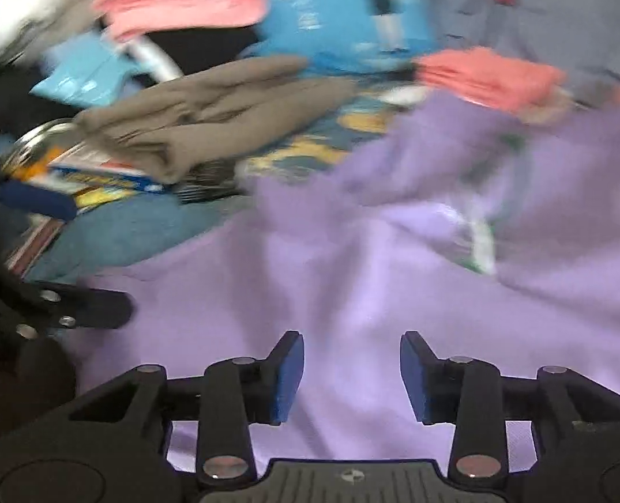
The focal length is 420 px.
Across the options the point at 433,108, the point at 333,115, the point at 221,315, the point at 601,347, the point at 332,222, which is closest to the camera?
the point at 601,347

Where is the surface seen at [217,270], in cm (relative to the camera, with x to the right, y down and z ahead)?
(-6.5, 1.3, 29.9)

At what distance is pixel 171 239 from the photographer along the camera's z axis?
366 millimetres

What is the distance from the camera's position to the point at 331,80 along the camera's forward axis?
1.999 ft

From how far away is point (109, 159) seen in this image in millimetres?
460

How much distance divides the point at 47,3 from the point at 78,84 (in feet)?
0.89

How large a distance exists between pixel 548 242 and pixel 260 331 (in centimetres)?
21.2

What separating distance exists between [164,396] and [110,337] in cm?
20.8

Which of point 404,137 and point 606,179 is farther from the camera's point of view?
point 404,137

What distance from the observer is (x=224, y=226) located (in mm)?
332

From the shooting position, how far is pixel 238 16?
25.12 inches

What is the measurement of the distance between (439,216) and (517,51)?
481mm

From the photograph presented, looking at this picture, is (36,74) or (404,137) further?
(36,74)

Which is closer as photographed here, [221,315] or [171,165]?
[221,315]

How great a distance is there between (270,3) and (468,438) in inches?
29.47

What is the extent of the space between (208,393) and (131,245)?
31.9 cm

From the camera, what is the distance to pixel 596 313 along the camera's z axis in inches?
8.70

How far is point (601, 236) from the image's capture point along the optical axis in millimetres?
255

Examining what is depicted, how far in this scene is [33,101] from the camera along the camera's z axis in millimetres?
581

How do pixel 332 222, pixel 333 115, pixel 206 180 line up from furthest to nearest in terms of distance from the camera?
pixel 333 115 → pixel 206 180 → pixel 332 222

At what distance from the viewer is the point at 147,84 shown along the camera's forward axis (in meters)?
0.57

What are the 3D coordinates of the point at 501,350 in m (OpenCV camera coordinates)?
(0.102, 0.054, 0.211)

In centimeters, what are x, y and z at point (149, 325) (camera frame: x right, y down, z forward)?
(-10.6, 4.9, 26.8)
